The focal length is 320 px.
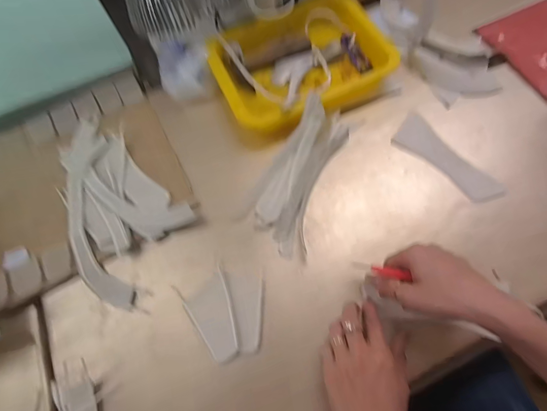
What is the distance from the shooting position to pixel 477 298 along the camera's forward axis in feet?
0.867

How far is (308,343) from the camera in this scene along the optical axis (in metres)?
0.349

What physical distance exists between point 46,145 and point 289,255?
15.63 inches

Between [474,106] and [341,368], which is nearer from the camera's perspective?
[341,368]

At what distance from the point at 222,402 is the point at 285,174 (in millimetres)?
280

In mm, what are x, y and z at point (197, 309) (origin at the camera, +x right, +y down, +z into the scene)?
(-89, 123, 376)

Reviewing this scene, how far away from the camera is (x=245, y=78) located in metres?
0.488

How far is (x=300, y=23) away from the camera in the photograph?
0.516 metres

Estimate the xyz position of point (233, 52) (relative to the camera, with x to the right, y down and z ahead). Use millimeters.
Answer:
(-60, -234, 501)

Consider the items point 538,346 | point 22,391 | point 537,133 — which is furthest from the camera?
point 537,133

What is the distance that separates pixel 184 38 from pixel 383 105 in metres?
0.317

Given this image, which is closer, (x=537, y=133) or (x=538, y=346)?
(x=538, y=346)

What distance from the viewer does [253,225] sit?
1.356 ft

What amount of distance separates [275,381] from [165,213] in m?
0.245

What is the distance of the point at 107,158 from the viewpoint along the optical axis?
18.30 inches

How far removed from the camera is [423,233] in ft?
1.234

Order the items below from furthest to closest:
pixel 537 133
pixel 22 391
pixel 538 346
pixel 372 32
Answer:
pixel 372 32
pixel 537 133
pixel 22 391
pixel 538 346

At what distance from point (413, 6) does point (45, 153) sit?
62.6cm

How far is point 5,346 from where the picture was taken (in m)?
0.377

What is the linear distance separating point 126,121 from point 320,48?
12.79 inches

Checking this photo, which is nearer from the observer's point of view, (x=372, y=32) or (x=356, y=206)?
(x=356, y=206)

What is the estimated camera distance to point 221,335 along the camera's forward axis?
35.8 centimetres

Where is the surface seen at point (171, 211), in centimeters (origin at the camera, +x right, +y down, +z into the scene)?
(-13.1, 0.9, 42.3)
